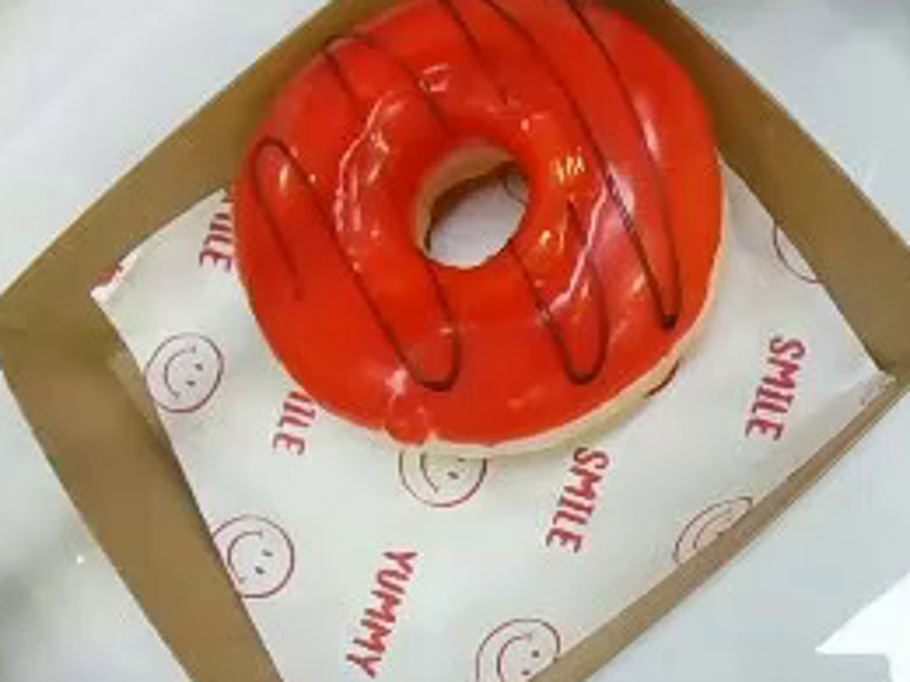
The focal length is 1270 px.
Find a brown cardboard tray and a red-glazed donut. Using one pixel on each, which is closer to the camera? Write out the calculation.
Brown cardboard tray: pixel (78, 382), depth: about 25.1 cm
Red-glazed donut: pixel (505, 351), depth: about 21.7 cm
Comparison: 21.7 < 25.1
Answer: red-glazed donut
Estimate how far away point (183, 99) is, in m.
0.27
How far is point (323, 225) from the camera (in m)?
0.22
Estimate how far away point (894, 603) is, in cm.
23.2
